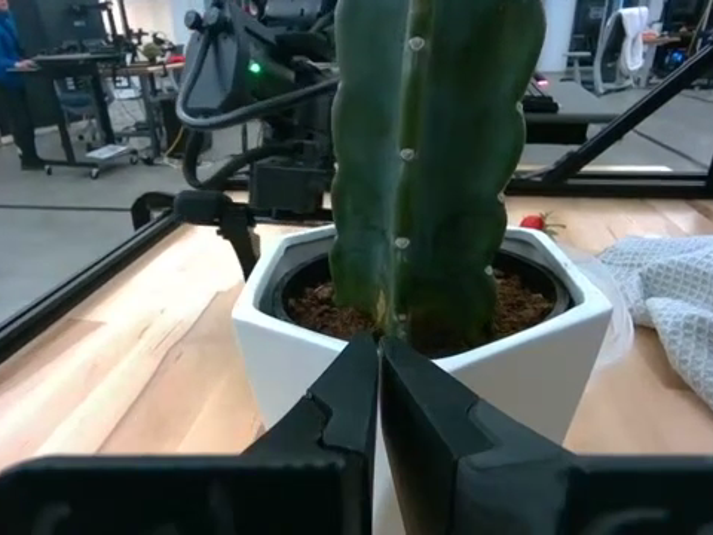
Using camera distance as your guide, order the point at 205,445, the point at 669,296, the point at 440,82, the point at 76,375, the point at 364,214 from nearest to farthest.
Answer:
the point at 440,82 < the point at 364,214 < the point at 205,445 < the point at 76,375 < the point at 669,296

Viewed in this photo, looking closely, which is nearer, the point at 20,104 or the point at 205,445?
the point at 205,445

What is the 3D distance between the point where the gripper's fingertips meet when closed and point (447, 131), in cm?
7.8

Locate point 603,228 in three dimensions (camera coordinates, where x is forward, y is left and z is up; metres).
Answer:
(0.611, -0.306, 0.049)

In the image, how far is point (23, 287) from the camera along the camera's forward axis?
2190 millimetres

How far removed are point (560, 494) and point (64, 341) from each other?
45.3 cm

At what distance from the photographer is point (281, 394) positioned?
0.586 feet

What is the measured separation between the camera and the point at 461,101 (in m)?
0.148

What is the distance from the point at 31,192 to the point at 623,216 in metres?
4.026

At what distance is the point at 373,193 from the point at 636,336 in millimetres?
324

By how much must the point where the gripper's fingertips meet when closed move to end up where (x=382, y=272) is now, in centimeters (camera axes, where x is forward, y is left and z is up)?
(7.7, -0.5, 1.8)

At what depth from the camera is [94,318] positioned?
1.413 ft

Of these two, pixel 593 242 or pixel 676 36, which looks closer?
pixel 593 242

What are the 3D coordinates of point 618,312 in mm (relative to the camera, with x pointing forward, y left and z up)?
(414, -220, -38)

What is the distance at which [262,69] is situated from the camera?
1.097ft

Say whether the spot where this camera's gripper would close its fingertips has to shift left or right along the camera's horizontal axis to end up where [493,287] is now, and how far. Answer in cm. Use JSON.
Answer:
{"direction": "right", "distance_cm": 4.5}

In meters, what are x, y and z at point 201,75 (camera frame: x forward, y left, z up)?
(0.326, 0.107, 0.133)

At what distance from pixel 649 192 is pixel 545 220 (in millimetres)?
197

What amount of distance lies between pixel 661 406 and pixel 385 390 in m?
0.320

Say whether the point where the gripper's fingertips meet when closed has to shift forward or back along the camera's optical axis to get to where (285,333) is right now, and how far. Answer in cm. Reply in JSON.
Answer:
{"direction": "forward", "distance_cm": 5.0}

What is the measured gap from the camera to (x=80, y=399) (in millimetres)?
335

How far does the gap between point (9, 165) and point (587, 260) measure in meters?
5.139

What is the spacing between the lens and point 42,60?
3.340 m

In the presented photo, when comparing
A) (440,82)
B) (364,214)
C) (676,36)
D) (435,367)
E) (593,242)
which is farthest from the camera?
(676,36)

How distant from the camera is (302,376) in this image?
0.166 m

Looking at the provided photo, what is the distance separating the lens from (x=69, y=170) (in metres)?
4.017
